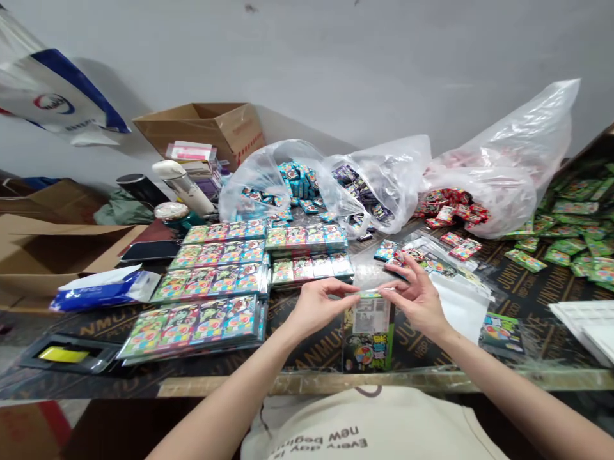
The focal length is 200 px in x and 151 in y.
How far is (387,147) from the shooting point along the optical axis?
1.964 ft

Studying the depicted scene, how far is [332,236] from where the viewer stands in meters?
0.49

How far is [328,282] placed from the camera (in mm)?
300

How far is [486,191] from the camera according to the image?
1.469 ft

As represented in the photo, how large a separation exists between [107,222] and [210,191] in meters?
1.13

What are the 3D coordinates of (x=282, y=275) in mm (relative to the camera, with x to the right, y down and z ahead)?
(-53, 141, 479)

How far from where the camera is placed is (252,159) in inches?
21.65

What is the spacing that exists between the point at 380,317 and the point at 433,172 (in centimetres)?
63.3

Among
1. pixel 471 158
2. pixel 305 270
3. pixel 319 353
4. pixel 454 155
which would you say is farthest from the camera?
pixel 454 155

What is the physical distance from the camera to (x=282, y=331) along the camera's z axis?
26.8cm

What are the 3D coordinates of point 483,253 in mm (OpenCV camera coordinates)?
(524, 93, 525)

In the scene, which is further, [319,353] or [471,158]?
[471,158]

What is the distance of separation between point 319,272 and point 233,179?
0.39 metres

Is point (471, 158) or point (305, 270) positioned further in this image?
point (471, 158)

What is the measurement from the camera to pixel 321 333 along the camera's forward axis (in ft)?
1.36

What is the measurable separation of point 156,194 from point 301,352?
26.29 inches

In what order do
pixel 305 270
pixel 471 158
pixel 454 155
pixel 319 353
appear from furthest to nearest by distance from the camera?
pixel 454 155
pixel 471 158
pixel 305 270
pixel 319 353

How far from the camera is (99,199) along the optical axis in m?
1.57

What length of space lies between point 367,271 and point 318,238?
18.0 cm

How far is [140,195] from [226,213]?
0.23 m

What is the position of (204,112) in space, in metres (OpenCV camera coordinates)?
(-0.455, -0.708, 0.989)

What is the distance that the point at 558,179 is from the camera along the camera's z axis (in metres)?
0.49
